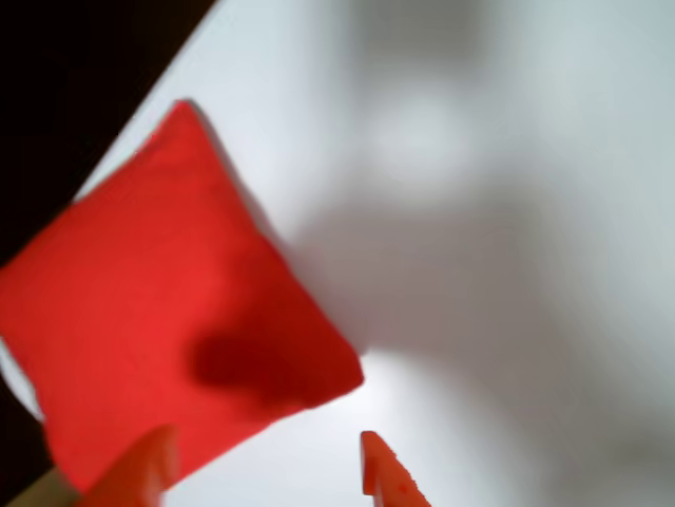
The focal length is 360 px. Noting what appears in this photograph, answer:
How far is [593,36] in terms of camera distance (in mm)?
98

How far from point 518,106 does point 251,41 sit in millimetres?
78

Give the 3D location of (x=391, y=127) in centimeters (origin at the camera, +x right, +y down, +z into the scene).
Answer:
(1.6, -3.8, 10.7)

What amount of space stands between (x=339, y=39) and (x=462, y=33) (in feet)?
0.112

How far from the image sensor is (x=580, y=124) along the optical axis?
102mm

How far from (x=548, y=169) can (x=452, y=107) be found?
0.033 m

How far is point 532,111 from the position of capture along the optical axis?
0.336ft

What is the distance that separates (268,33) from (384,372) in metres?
0.109

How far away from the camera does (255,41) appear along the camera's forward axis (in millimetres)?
105

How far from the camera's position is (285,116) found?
10.8 centimetres

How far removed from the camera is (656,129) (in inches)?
3.93

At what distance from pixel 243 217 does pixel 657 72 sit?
125mm

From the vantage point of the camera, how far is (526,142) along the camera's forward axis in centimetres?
10.4

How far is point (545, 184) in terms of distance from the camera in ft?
0.347

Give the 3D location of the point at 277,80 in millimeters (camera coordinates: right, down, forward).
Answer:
(-16, -52, 106)

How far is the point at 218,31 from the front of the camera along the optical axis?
0.106 m

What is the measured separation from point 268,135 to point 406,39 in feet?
0.155

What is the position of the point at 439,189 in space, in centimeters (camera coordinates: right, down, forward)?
(3.1, -2.1, 11.0)
